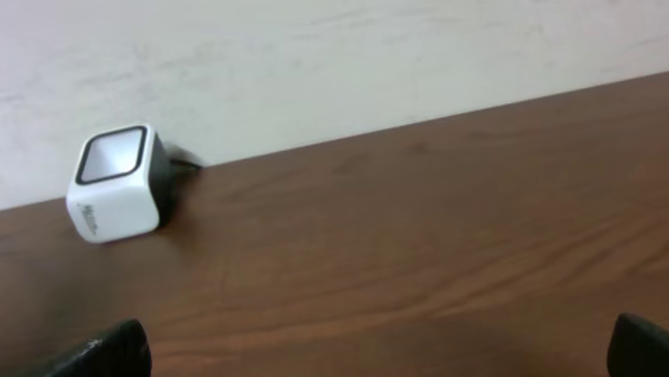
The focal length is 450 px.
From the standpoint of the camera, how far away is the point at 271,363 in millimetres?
301

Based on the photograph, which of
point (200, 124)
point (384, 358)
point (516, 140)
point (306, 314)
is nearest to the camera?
point (384, 358)

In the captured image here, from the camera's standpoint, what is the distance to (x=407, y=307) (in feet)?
1.029

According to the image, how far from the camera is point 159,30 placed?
1.716 ft

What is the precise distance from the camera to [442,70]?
54.8 centimetres

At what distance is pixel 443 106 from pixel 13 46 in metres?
0.497

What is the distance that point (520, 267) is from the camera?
321mm

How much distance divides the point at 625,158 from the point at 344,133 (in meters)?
0.321

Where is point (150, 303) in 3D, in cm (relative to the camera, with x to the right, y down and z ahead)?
(-15.2, 9.6, 38.8)

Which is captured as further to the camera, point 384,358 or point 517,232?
point 517,232

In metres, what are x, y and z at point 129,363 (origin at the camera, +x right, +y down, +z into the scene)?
(-0.037, 0.032, 0.086)

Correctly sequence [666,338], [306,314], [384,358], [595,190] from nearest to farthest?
[666,338]
[384,358]
[306,314]
[595,190]

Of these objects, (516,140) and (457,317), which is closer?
(457,317)

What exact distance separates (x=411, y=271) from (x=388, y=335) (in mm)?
63

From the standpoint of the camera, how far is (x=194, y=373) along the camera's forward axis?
31.1 centimetres

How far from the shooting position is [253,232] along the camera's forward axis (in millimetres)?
445

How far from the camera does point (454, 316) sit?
29.7 cm

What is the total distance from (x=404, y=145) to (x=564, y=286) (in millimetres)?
278

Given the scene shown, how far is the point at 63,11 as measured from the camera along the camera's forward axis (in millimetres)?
514

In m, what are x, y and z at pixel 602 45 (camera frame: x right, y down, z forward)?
(0.333, -0.178, 0.535)

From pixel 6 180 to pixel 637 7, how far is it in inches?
32.05

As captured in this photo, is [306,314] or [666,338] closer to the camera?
[666,338]

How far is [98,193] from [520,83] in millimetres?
494
